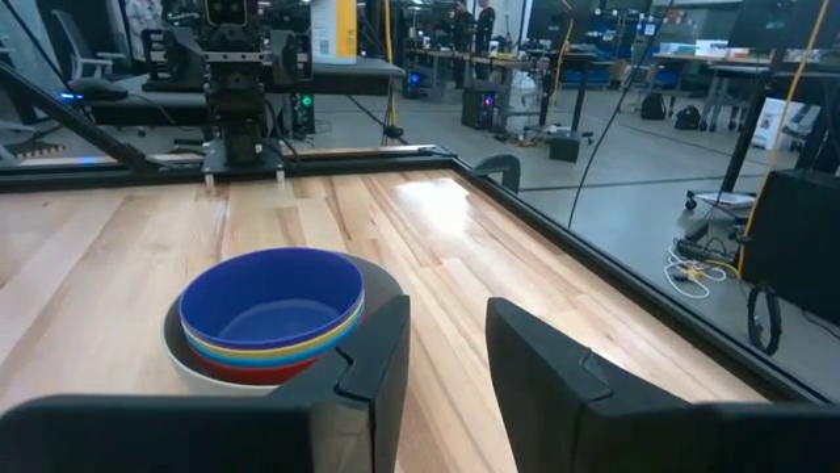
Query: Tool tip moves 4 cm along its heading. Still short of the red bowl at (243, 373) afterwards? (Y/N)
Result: Y
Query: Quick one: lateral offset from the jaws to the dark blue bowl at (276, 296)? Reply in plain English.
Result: Best guess: 12.5 cm left.
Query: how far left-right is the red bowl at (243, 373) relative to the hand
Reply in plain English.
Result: Best guess: 10.9 cm left.
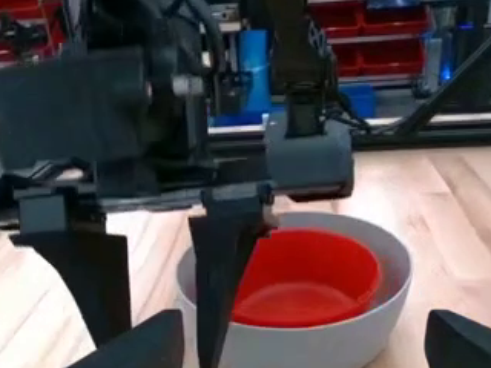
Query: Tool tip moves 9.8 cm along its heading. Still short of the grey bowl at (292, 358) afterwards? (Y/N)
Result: Y
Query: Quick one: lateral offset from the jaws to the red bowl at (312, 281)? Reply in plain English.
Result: Best guess: 2.7 cm right.
